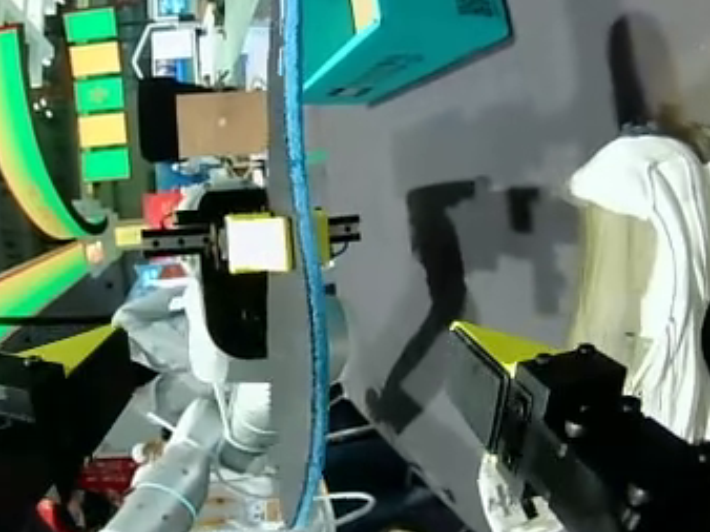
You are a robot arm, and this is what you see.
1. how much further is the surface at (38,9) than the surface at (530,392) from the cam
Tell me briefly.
Relative to the surface at (530,392), the surface at (38,9) is further back by 5.42 metres.
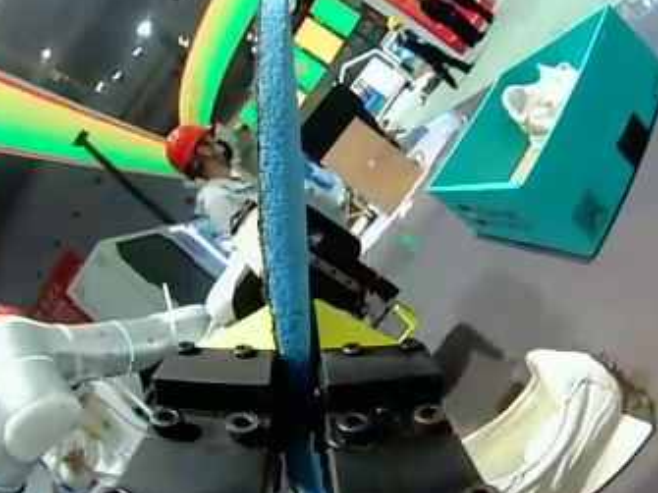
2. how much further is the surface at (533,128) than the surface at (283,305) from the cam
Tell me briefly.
Relative to the surface at (283,305), the surface at (533,128) is further back by 0.54 metres.
